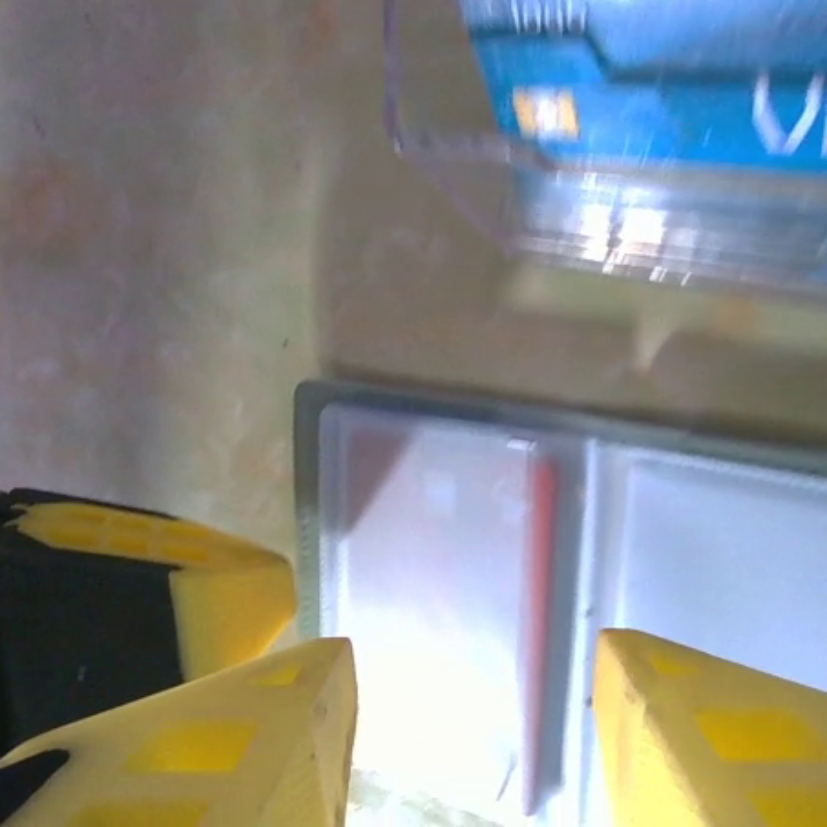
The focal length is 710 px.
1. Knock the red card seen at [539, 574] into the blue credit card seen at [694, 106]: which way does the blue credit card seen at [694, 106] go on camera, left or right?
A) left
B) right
B
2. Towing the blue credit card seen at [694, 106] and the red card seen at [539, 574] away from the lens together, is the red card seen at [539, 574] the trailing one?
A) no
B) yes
A
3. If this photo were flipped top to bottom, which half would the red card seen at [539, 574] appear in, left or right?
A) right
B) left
A
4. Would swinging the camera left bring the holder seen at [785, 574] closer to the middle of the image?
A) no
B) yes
A
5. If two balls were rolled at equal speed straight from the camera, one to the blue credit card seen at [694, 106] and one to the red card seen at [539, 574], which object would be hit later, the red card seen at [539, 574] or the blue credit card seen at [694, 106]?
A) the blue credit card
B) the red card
B
